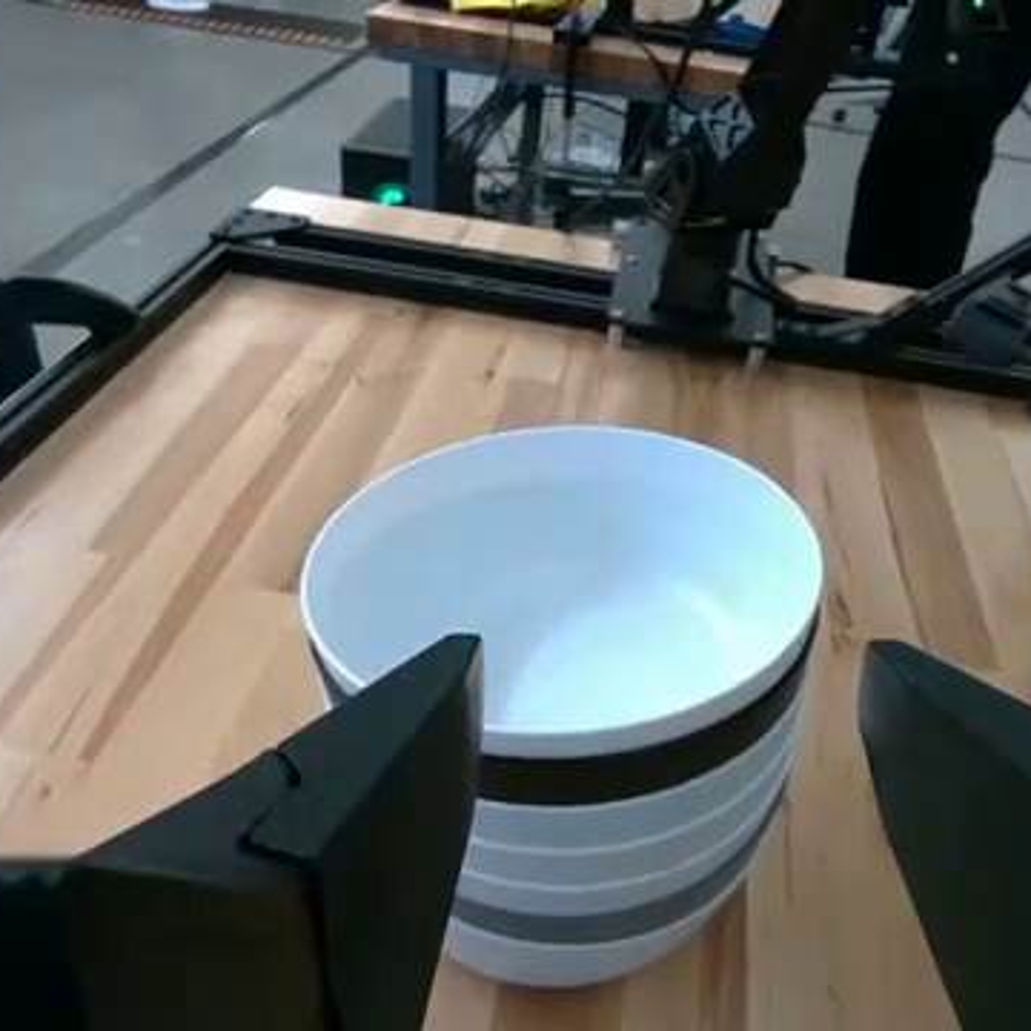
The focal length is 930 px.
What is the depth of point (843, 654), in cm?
48.2
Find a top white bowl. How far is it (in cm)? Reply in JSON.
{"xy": [588, 542], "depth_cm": 31.3}
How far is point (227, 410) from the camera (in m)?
0.589
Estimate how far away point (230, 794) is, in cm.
6.9
